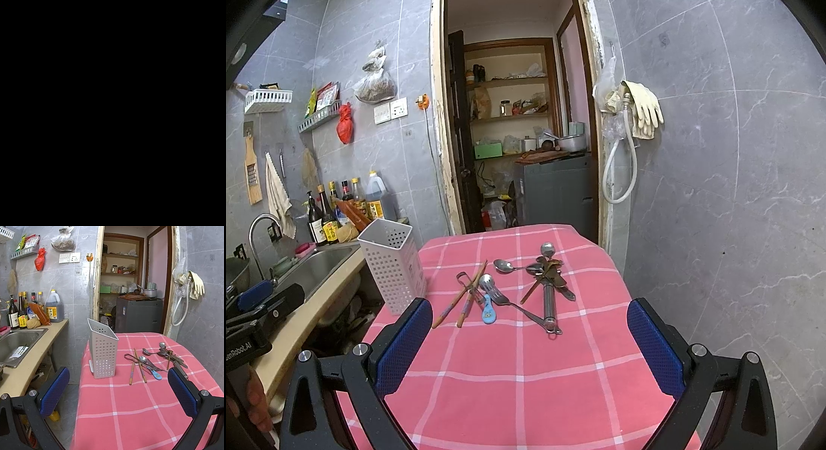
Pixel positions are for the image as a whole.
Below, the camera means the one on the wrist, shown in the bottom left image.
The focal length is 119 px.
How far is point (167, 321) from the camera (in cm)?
111.5
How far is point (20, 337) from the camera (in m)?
0.61
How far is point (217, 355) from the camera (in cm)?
62.6
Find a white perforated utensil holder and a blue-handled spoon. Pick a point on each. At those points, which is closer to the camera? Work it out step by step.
White perforated utensil holder: pixel (104, 352), depth ≈ 32.5 cm
Blue-handled spoon: pixel (156, 375), depth ≈ 36.3 cm
Compare the depths: 32.5 < 36.3
Answer: white perforated utensil holder
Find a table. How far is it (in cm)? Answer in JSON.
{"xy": [121, 411], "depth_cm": 23.8}
